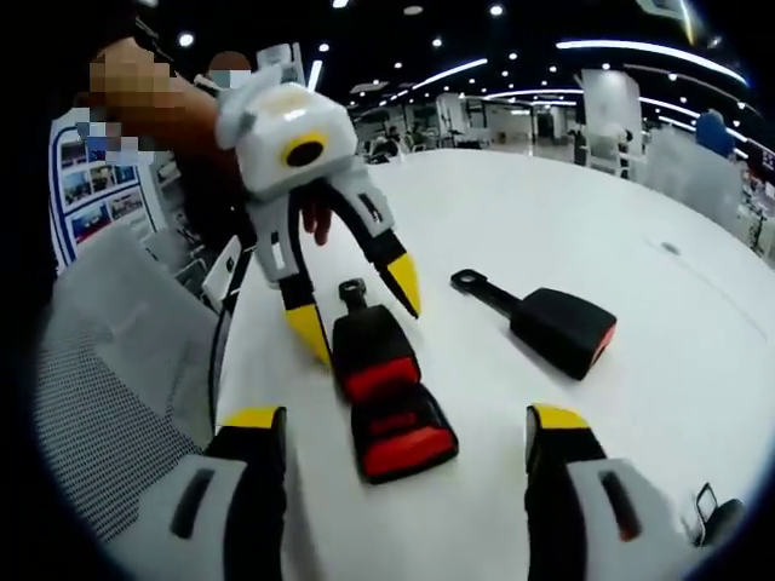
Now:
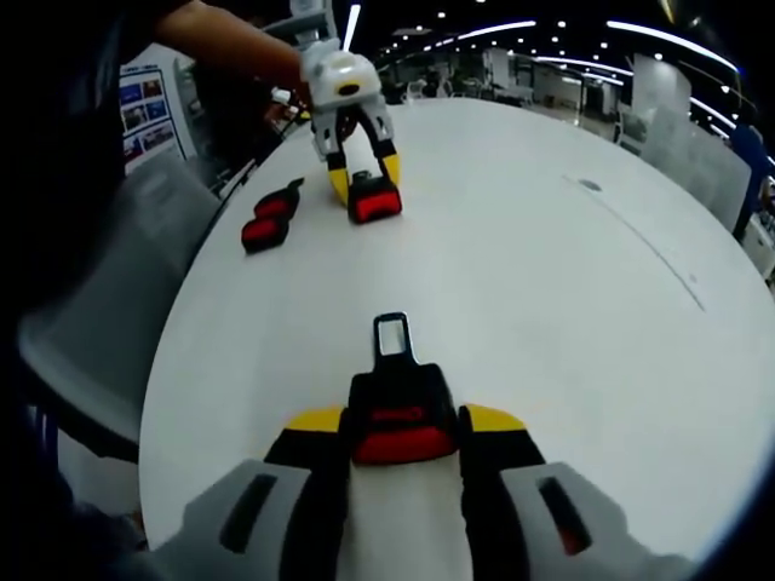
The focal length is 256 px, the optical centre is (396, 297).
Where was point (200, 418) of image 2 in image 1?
out of view
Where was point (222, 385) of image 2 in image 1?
out of view
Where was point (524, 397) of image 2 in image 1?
out of view
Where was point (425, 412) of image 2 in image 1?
on the gripper
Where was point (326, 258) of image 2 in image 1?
hidden
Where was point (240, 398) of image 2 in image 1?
out of view
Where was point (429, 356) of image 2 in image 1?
out of view
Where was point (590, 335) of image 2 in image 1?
out of view
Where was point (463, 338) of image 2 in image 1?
out of view
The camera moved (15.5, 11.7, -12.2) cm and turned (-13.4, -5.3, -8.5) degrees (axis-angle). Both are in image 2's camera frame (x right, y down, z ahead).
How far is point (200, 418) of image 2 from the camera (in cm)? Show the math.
Same point in image 1: out of view, so can't triangulate
Depth by eye ≈ 13.0 cm
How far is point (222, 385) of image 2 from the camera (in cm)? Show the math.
Same point in image 1: out of view, so can't triangulate
Depth by eye ≈ 14.8 cm
